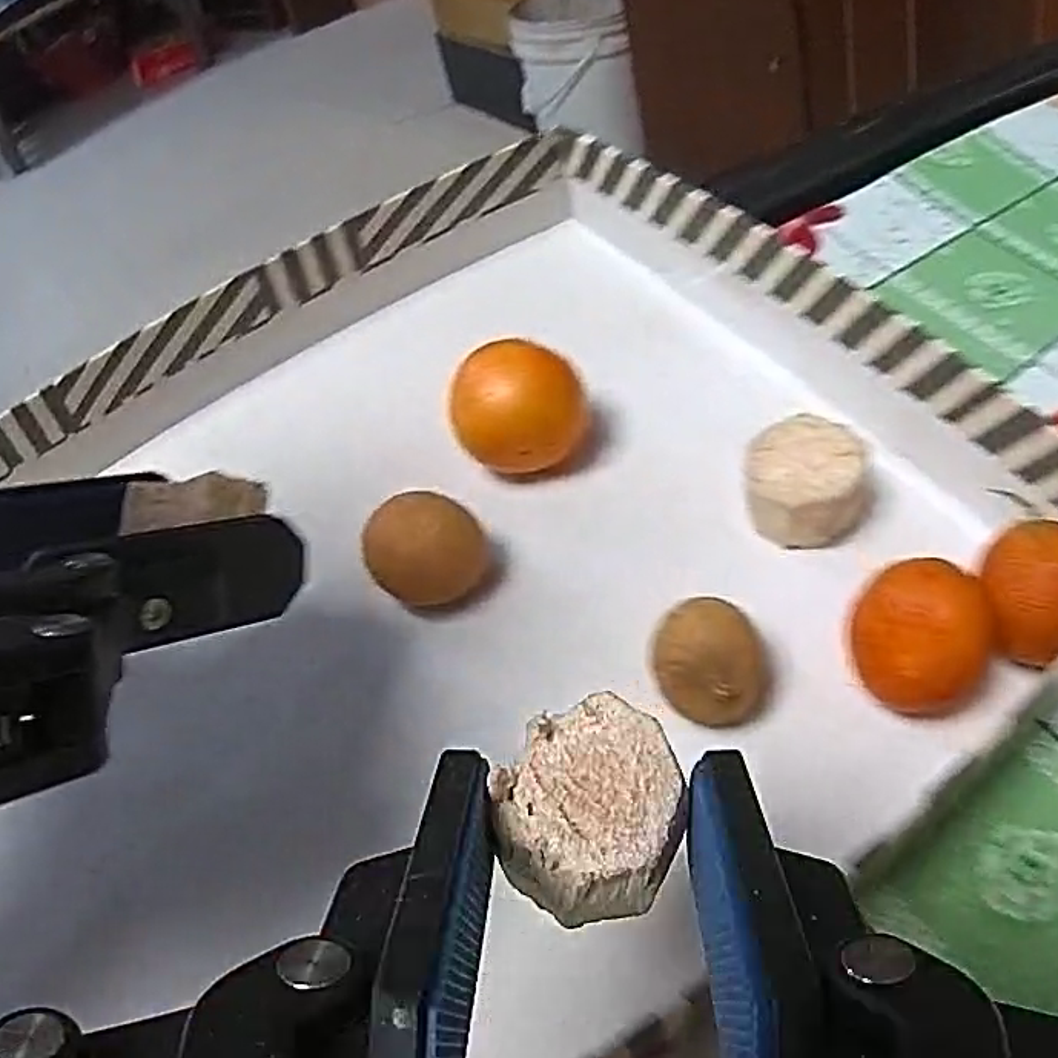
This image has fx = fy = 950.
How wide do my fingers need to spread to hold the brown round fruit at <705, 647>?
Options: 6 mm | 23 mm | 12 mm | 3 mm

23 mm

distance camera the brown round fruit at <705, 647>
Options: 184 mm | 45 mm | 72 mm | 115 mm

184 mm

